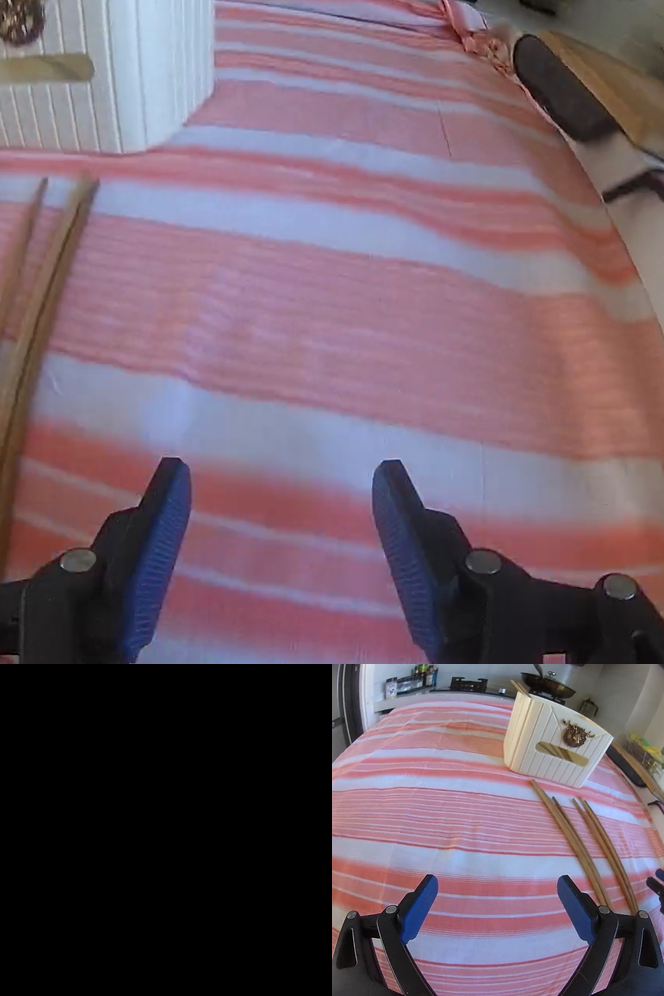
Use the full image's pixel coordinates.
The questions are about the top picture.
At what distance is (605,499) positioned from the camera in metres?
0.146

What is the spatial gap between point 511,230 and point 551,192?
67 millimetres

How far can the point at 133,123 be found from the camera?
237 mm

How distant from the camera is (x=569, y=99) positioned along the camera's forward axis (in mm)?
323

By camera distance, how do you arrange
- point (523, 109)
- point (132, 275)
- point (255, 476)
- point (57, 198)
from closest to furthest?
point (255, 476)
point (132, 275)
point (57, 198)
point (523, 109)

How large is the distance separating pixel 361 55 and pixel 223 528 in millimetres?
453

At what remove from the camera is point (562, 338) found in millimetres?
198

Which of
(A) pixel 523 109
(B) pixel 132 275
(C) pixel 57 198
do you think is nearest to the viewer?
(B) pixel 132 275

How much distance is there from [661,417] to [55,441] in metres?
0.236

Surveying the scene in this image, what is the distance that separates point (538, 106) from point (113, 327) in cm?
42.5

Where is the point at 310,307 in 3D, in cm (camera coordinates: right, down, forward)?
(-0.9, -1.0, 18.9)

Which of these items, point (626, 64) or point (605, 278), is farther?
point (626, 64)

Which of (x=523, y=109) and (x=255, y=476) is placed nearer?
(x=255, y=476)

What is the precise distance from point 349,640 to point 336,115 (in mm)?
305

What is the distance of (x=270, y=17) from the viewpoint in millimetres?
495

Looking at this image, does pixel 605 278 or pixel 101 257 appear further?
pixel 605 278

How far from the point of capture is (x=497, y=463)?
15.5 cm

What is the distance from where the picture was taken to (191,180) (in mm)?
237

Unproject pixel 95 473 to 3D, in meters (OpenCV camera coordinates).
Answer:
(-0.073, 0.045, 0.131)

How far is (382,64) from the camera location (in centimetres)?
41.4

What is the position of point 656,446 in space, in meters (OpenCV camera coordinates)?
(0.134, 0.045, 0.158)

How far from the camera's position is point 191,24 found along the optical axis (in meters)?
0.240

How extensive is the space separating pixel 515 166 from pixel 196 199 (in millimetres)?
201
